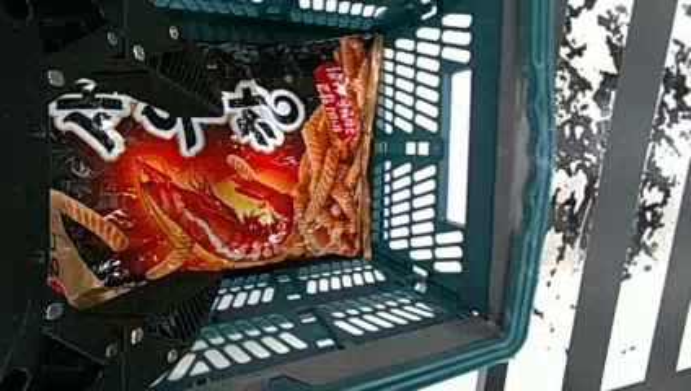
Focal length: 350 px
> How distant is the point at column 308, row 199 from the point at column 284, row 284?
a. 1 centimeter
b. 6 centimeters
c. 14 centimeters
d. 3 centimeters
b.
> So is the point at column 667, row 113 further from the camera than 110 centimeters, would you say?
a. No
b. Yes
b.
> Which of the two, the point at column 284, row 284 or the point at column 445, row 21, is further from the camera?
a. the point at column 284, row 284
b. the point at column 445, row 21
a.
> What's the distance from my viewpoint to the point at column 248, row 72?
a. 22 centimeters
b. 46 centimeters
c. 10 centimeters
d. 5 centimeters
a.
